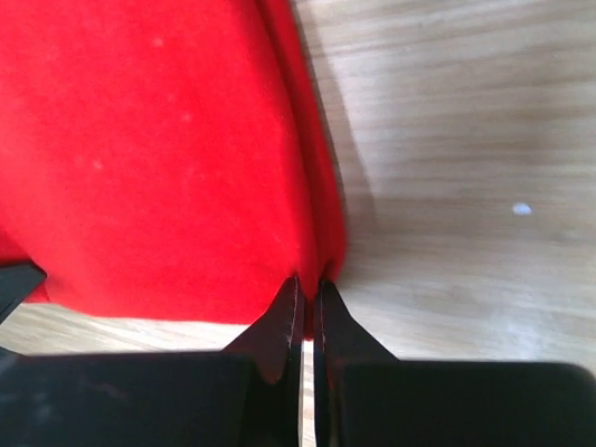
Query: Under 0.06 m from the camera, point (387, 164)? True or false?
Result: False.
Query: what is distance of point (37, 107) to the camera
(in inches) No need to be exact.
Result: Looks like 7 in.
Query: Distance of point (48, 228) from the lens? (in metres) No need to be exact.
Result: Depth: 0.22 m.
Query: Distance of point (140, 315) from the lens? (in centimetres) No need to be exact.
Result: 22 cm from the camera.
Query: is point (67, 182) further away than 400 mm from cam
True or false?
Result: False.
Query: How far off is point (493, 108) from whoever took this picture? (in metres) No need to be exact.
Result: It's roughly 0.10 m from the lens.
